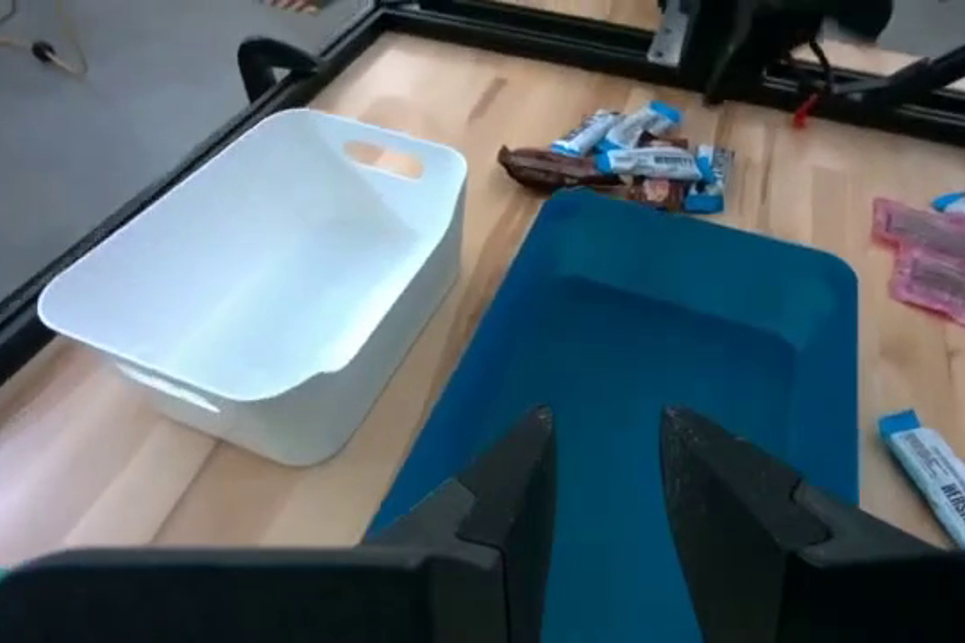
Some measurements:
Where do I need to move, side to side and up and down, to be pointing at the dark brown candy bar near (545,170)? 0.8 inches to the left and 0.7 inches up
Is the pointing axis of your fingers within 2 inches of the blue tray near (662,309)? Write 1 for yes and 0 for no. 0
Is the red packet near (935,283) to your left, gripper-wise? Write 1 for yes and 0 for no. 0
I need the approach-axis distance from the fingertips to the red packet near (935,283). 12.1 inches
